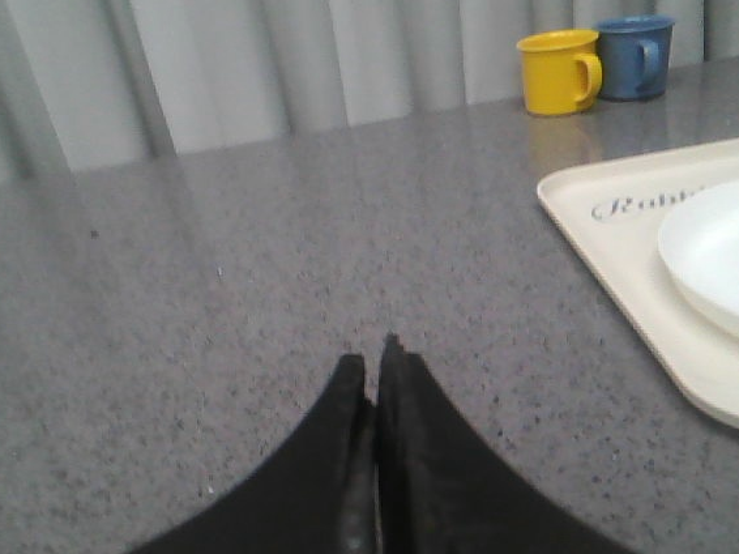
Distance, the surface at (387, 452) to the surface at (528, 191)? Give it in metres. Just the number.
0.390
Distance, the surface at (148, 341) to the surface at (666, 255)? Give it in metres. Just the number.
0.283
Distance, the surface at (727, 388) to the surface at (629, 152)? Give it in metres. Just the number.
0.286
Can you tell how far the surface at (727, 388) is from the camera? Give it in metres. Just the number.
0.256
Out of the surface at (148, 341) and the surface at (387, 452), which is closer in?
surface at (387, 452)
